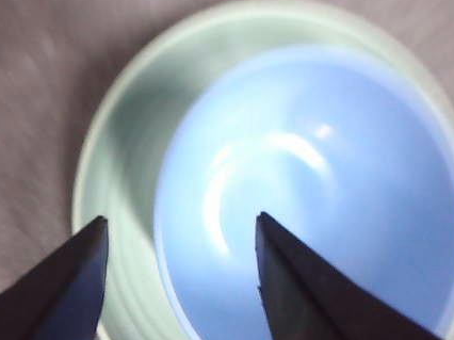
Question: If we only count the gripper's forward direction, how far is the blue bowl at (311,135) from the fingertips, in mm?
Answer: 125 millimetres.

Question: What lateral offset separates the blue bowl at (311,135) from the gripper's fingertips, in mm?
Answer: 65 millimetres right, roughly.

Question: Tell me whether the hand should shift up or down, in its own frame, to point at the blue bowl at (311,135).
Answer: It's down.

